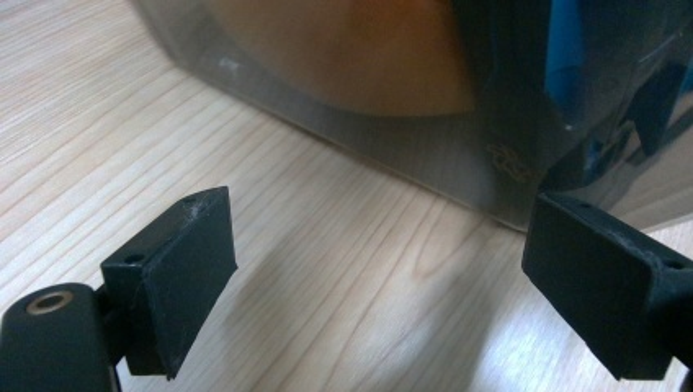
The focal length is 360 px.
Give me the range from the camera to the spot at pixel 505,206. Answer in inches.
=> 5 inches
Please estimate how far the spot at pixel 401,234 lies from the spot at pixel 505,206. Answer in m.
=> 0.04 meters
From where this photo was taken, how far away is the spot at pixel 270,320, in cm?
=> 10 centimeters
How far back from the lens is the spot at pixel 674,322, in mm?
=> 62 millimeters
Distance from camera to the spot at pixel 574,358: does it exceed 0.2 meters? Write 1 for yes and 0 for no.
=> 0
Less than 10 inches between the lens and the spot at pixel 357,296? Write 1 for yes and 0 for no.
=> 1
